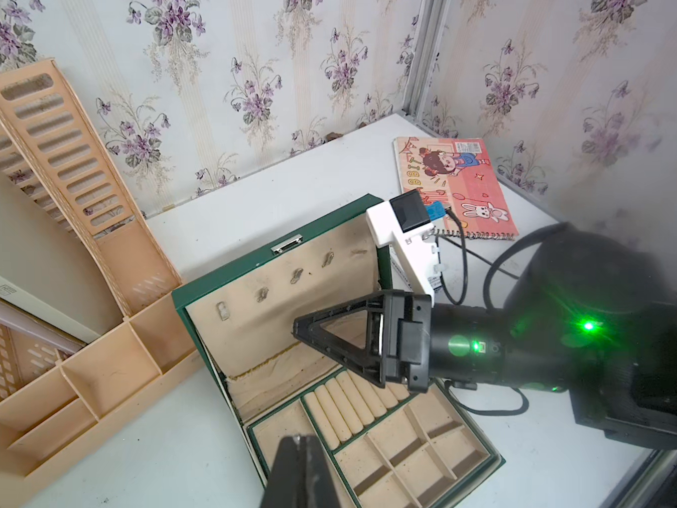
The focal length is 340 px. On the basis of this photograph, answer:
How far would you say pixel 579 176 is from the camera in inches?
28.12

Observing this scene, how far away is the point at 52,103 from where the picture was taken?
0.42 m

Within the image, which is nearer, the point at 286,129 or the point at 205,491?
the point at 205,491

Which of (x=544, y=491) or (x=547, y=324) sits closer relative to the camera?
(x=547, y=324)

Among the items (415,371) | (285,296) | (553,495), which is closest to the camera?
(415,371)

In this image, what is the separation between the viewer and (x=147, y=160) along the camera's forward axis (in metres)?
0.59

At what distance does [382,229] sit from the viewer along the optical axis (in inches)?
11.41

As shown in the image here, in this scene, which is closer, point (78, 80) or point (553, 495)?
point (553, 495)

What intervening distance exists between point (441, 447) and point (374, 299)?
21.5 centimetres

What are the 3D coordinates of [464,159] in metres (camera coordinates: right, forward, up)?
(0.264, 0.765, 0.188)

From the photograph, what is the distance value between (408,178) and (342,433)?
49.7 centimetres

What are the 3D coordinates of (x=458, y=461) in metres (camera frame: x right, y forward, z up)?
(0.125, 0.371, -0.205)

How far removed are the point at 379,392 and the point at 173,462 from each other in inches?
10.19

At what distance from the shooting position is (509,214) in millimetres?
668

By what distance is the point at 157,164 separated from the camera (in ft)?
1.99

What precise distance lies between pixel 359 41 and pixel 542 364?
70.1 centimetres

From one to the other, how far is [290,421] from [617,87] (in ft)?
2.34

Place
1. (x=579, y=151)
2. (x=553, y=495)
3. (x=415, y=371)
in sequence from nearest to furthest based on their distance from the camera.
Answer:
(x=415, y=371)
(x=553, y=495)
(x=579, y=151)

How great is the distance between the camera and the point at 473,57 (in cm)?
78.0

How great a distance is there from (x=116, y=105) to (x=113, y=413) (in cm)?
43.9

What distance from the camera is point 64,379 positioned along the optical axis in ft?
1.17

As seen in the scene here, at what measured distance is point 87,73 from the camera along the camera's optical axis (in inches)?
18.38

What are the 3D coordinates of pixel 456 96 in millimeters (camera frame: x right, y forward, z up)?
(274, 849, 350)
